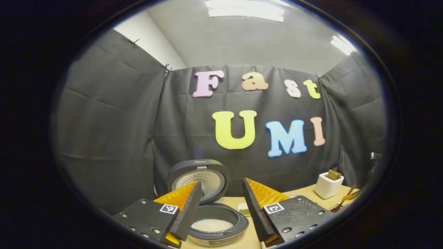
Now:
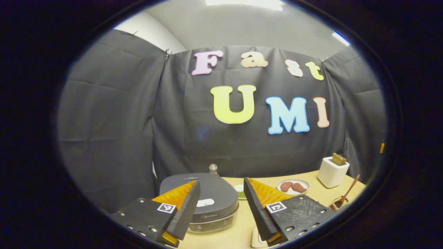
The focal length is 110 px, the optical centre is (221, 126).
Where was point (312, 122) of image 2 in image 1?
[308, 142]
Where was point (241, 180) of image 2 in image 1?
[242, 198]
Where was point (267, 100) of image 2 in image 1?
[267, 124]
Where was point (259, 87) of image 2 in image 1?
[259, 112]
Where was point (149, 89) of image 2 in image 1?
[149, 109]
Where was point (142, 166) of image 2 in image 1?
[143, 187]
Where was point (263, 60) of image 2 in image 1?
[263, 82]
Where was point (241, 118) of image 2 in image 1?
[242, 143]
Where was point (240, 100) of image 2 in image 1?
[241, 126]
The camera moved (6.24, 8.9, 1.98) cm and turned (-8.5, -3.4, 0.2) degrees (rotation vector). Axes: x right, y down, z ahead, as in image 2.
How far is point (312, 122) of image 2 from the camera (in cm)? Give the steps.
In image 1: (308, 142)
Lens distortion: too large to triangulate
Depth ~ 69.7 cm
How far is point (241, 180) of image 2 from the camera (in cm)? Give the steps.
In image 1: (242, 198)
Lens distortion: too large to triangulate
Depth ~ 65.0 cm
